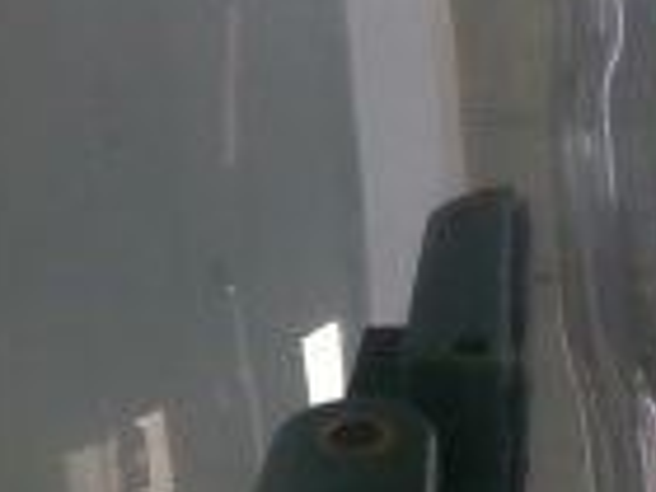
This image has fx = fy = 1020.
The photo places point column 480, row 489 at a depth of 7.5 cm.
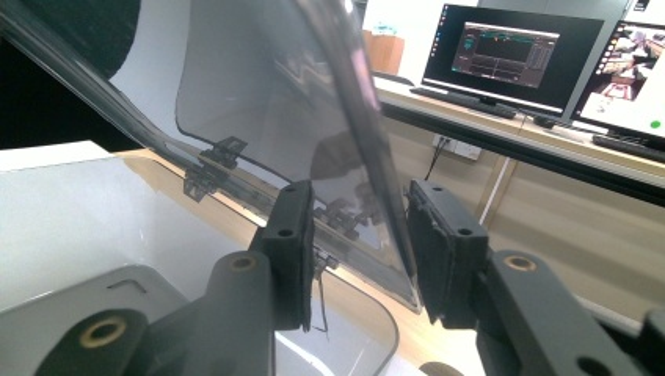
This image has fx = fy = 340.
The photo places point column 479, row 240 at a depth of 7.1 cm.
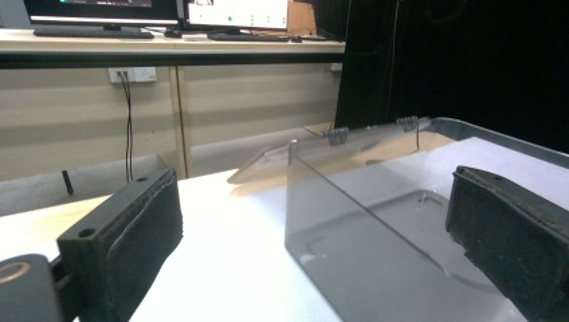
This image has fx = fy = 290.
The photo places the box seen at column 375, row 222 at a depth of 15.8 cm.
